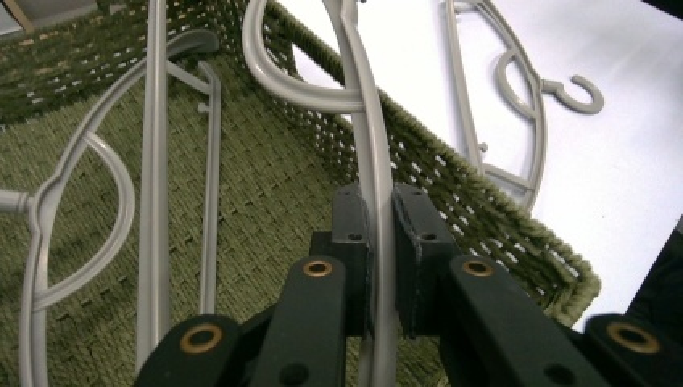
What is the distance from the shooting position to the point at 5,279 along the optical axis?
0.230 m

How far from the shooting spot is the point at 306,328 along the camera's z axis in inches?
2.24

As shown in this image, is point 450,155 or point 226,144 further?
point 226,144

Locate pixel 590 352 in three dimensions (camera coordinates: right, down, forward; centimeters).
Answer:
(4.2, 2.7, 5.8)

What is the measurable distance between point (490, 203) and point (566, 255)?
4.0cm

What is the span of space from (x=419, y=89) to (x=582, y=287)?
27.7cm

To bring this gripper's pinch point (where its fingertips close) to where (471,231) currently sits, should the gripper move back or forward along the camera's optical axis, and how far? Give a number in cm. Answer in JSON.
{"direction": "forward", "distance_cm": 8.2}

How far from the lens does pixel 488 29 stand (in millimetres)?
463

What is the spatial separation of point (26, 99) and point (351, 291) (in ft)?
1.139

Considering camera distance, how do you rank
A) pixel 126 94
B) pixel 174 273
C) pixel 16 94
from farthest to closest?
pixel 126 94
pixel 16 94
pixel 174 273

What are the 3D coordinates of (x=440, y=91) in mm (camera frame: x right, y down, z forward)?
(109, -113, 387)

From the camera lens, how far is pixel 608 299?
28.1 cm

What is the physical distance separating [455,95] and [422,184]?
0.217m

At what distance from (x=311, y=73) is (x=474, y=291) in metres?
0.346

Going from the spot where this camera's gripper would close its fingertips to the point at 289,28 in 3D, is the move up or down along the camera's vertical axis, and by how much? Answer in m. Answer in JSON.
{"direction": "up", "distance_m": 0.118}

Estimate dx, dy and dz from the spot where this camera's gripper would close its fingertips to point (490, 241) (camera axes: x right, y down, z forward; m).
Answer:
(0.070, 0.018, 0.074)

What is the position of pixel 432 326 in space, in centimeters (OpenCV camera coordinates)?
(2.1, 3.0, 8.0)

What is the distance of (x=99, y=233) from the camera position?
0.253 m

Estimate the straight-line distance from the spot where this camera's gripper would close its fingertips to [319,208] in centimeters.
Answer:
17.4

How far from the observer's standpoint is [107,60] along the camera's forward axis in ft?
1.012

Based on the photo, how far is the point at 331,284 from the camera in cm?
6.8

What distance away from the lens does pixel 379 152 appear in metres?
0.111

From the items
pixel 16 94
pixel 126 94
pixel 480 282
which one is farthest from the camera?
pixel 126 94

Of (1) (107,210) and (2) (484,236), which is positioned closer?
(2) (484,236)

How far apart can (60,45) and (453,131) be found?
35.4cm

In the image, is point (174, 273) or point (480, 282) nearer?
point (480, 282)

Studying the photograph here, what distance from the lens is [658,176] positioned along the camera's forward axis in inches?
14.19
